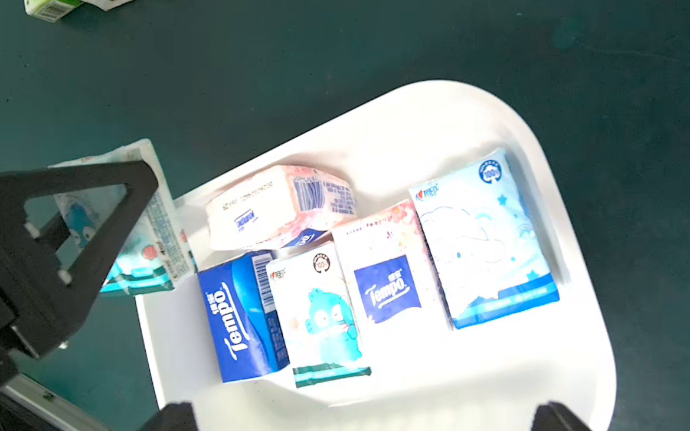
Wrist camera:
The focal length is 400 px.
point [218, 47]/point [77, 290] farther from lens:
Point [218, 47]
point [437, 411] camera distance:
9.0 inches
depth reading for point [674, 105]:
7.6 inches
